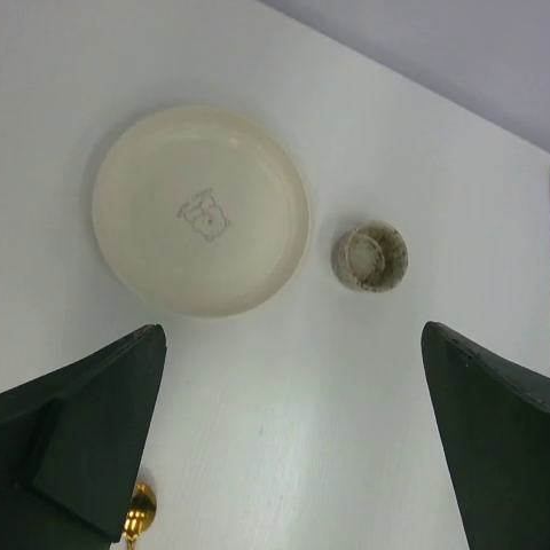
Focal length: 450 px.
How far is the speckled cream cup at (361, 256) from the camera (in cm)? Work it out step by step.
True size ≈ 7.7 cm
Edge pixels: (332, 256), (407, 256)
Size in the image = 407 - 332 = 75 px
Distance = focal length × true size / size in the image = 450 × 7.7 / 75 = 46.2 cm
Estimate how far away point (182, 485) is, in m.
0.399
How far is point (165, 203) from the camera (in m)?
0.422
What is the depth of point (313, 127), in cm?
48.2
